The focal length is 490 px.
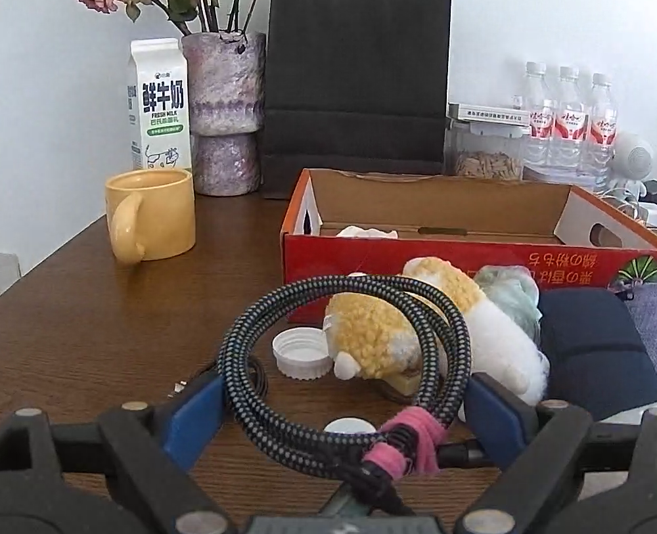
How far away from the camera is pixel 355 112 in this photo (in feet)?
2.166

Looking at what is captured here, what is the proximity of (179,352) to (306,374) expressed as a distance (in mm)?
95

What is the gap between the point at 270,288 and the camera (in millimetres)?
430

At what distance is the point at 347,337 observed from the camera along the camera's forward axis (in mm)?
265

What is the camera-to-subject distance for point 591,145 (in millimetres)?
717

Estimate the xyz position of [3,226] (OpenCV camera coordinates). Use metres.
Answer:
(-0.677, -0.081, 0.858)

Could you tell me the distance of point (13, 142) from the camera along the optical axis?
31.15 inches

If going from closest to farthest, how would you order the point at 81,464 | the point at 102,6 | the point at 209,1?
the point at 81,464
the point at 102,6
the point at 209,1

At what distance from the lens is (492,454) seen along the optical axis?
12.1 cm

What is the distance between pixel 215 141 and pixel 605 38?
2.231ft

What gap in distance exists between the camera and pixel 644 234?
38.8 centimetres

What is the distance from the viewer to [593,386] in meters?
0.243

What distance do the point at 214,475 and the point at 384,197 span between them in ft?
1.309

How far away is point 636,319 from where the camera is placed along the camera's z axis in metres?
0.300

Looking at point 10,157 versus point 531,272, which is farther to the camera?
point 10,157

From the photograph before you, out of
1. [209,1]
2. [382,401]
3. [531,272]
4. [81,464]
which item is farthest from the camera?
[209,1]

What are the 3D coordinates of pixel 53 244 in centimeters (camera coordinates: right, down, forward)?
(-54.9, -4.3, 87.1)

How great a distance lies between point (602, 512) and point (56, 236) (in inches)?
39.17

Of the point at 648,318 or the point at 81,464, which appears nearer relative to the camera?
the point at 81,464

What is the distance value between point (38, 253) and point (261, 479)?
34.24 inches

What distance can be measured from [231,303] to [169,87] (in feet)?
1.193

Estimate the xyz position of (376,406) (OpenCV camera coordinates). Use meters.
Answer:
(0.028, 0.083, 0.285)

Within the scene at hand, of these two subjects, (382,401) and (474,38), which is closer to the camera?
(382,401)
